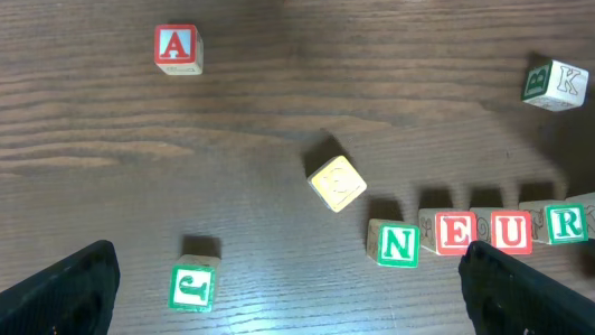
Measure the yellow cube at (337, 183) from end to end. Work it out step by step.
True size ≈ 3.2 cm
Edge pixels: (324, 166), (351, 201)
Size in pixels = √((351 − 324)² + (201 − 166)²) = 44 px
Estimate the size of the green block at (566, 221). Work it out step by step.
True size ≈ 2.7 cm
Edge pixels: (564, 204), (569, 242)
Size in pixels = √((569 − 564)² + (242 − 204)²) = 38 px
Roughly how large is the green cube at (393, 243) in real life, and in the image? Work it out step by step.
True size ≈ 3.7 cm
Edge pixels: (366, 241), (419, 246)
Size in pixels = √((419 − 366)² + (246 − 241)²) = 53 px
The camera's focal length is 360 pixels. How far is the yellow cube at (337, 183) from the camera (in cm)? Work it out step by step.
Depth = focal length × true size / size in pixels = 360 × 3.2 / 44 = 26.2 cm
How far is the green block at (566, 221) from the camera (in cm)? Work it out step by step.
Depth = focal length × true size / size in pixels = 360 × 2.7 / 38 = 25.6 cm
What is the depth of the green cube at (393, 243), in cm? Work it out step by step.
Depth = focal length × true size / size in pixels = 360 × 3.7 / 53 = 25.1 cm
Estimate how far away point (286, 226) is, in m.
0.28
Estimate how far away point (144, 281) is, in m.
0.28
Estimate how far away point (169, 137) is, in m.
0.29
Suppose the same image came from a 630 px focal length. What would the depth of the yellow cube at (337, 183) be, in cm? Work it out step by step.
Depth = focal length × true size / size in pixels = 630 × 3.2 / 44 = 45.8 cm
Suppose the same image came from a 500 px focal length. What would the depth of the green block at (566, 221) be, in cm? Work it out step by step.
Depth = focal length × true size / size in pixels = 500 × 2.7 / 38 = 35.5 cm
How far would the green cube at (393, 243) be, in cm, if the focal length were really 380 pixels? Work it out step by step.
Depth = focal length × true size / size in pixels = 380 × 3.7 / 53 = 26.5 cm
